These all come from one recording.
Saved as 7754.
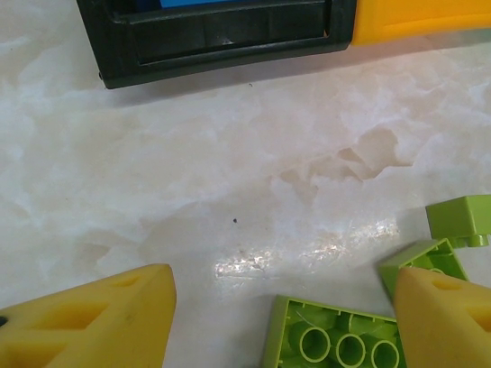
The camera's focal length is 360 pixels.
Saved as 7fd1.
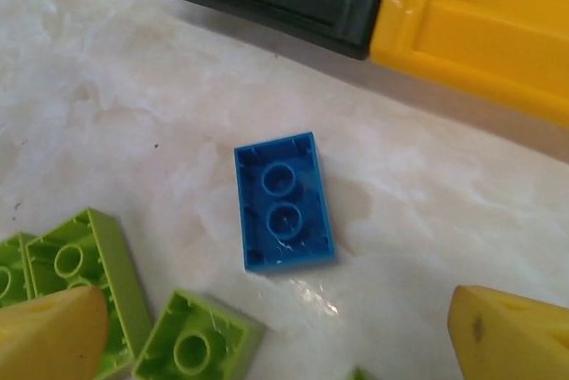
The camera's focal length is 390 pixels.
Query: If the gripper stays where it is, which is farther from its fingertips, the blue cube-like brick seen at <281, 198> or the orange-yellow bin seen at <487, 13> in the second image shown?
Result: the orange-yellow bin
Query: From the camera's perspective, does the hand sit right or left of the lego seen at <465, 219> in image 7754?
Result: left
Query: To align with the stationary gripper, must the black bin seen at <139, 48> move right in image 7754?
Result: yes
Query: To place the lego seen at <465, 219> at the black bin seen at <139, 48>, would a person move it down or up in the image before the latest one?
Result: up
